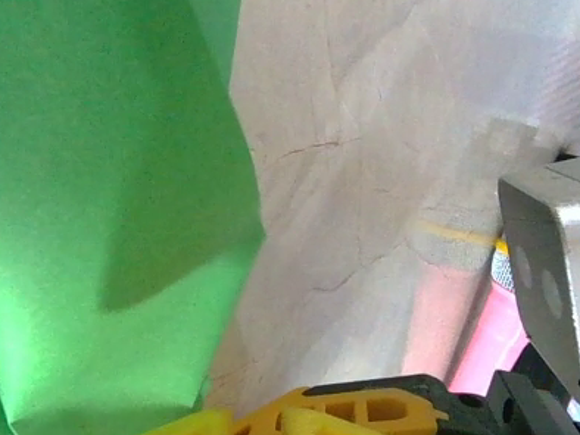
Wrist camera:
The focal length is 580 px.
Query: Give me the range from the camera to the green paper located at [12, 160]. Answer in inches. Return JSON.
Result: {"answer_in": 2.9}
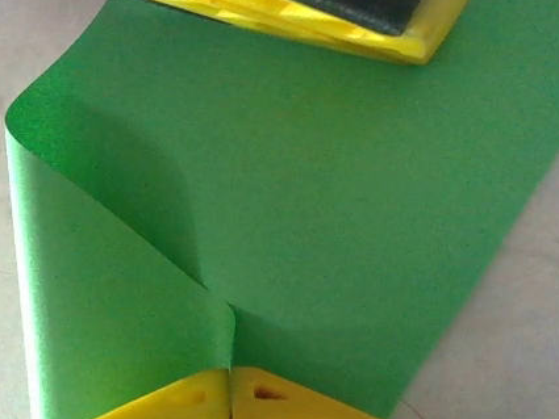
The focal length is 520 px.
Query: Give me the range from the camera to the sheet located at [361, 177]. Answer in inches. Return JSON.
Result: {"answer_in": 3.9}
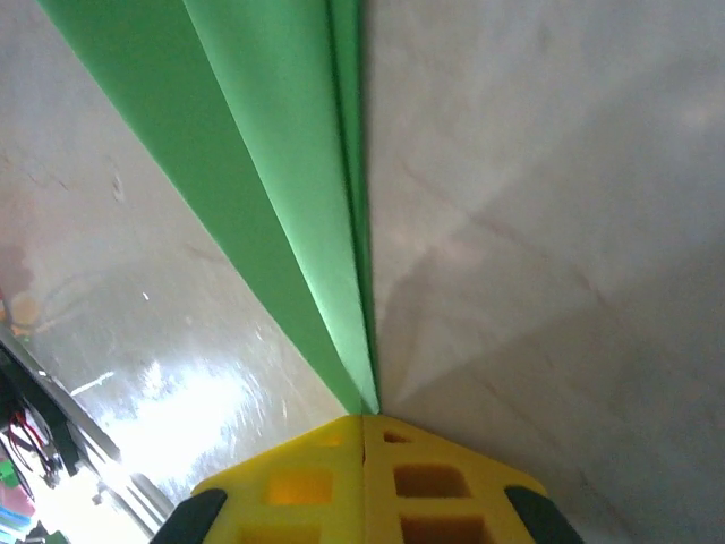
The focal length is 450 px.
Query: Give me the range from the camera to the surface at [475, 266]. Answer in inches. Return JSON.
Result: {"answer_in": 2.5}
